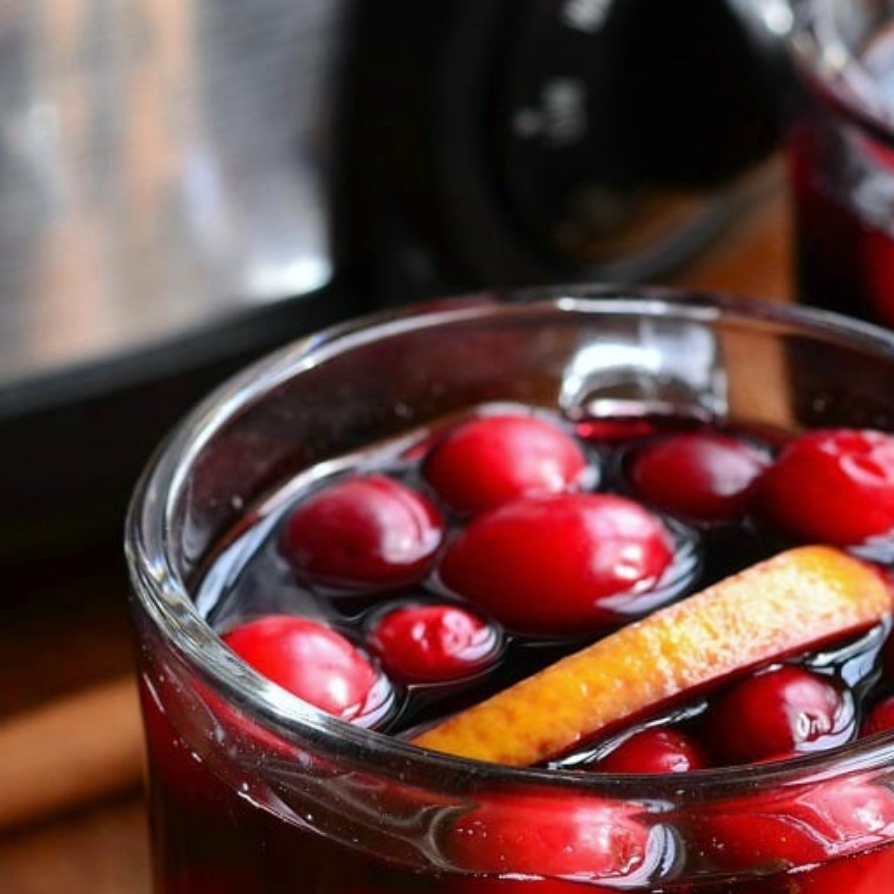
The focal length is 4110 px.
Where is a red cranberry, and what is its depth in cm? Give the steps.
Location: (563, 561)
Edges: (442, 567), (675, 553)
Size in the image = sqrt((675 - 442)**2 + (567 - 553)**2) = 233 px
Actual size ~ 2.0 cm
Distance = focal length * actual size / size in the image = 4110 * 2.0 / 233 = 35.3 cm
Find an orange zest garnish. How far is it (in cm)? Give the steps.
Location: (670, 654)
Edges: (423, 747), (877, 572)
Size in the image = sqrt((877 - 423)**2 + (747 - 572)**2) = 487 px
Actual size ~ 4.0 cm
Distance = focal length * actual size / size in the image = 4110 * 4.0 / 487 = 33.8 cm
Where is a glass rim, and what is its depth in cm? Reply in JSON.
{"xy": [644, 789], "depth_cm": 31.0}
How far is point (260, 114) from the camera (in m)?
0.43
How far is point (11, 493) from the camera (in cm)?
43.3
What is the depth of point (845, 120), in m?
0.42
